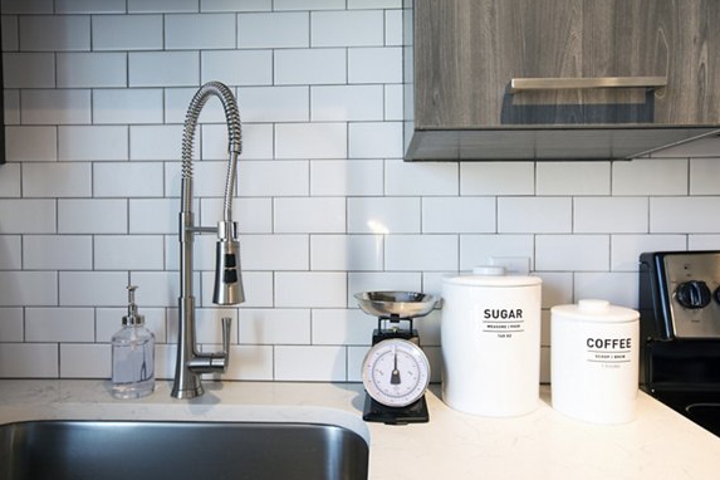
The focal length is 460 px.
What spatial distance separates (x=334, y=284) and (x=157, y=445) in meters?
0.50

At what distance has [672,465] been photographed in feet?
2.25

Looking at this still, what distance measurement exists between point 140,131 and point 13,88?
0.32 m

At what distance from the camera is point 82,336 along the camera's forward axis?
1.09 meters

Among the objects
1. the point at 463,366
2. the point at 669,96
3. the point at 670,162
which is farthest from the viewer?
the point at 670,162

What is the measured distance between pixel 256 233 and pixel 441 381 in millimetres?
532

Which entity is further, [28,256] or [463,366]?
[28,256]

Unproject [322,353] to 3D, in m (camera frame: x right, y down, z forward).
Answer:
(-0.09, 0.27, 1.07)

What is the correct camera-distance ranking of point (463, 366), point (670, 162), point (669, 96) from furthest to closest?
point (670, 162)
point (463, 366)
point (669, 96)

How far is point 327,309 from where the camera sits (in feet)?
3.51

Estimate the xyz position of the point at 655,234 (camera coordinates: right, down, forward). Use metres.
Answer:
(0.68, -0.01, 1.04)

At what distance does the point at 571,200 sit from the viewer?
105 cm

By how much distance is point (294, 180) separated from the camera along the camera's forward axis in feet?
3.50

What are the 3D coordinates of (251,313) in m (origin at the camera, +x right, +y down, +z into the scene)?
(-0.26, 0.17, 1.07)

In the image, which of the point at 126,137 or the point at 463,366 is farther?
the point at 126,137

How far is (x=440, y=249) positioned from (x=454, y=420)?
377 millimetres

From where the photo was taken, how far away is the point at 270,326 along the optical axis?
1.07m

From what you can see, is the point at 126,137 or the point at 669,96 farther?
the point at 126,137

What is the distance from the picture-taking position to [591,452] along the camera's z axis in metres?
0.72

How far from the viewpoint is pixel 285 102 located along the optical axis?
3.49 feet

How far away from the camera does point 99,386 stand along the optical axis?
1043 mm

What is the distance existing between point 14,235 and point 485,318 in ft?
3.58

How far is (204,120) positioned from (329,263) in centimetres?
44
